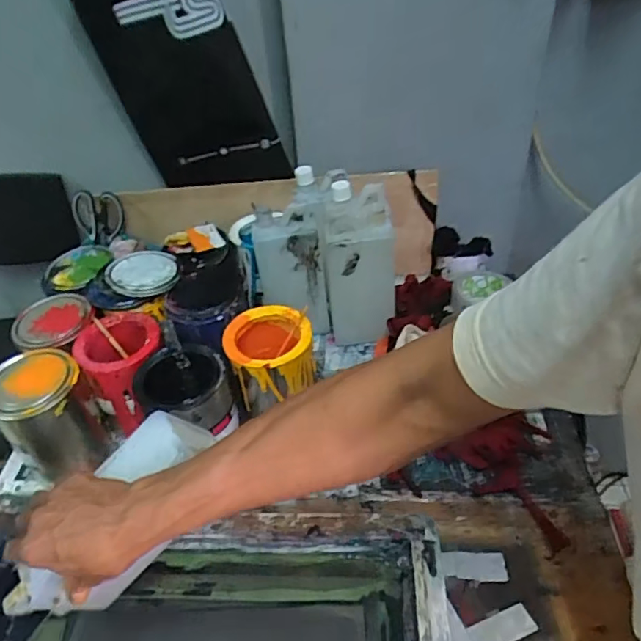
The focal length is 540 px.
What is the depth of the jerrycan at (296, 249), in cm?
85.5
